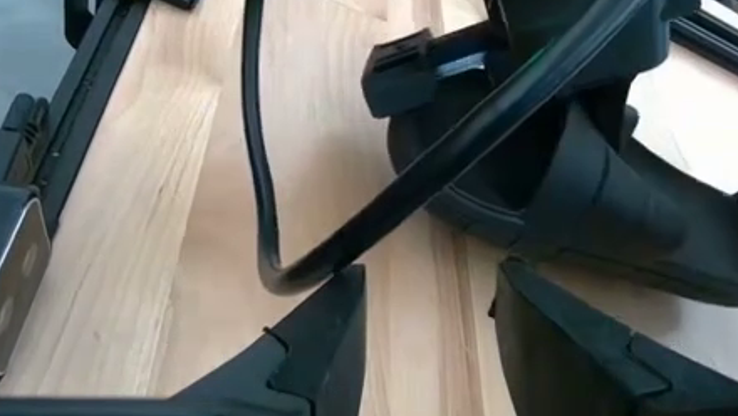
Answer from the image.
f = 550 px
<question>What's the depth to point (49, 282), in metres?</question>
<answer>Its depth is about 0.187 metres.</answer>
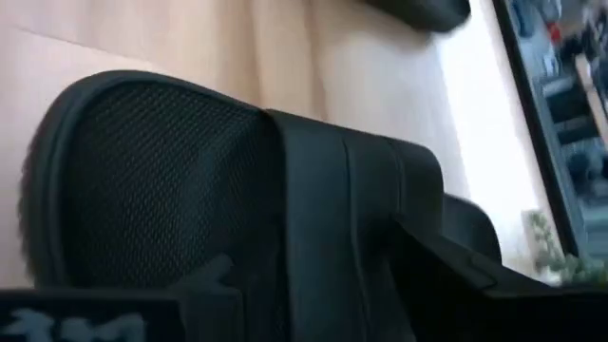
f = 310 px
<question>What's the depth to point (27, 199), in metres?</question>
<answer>Its depth is about 0.085 metres.</answer>
